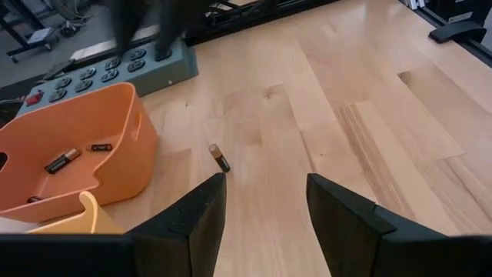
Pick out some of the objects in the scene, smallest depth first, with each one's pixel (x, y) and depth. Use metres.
- yellow plastic bin: [94, 220], 0.194 m
- black and copper battery: [214, 149], 0.264 m
- black and copper battery: [63, 160], 0.363 m
- black and copper battery: [94, 147], 0.366 m
- orange plastic bin: [116, 139], 0.371 m

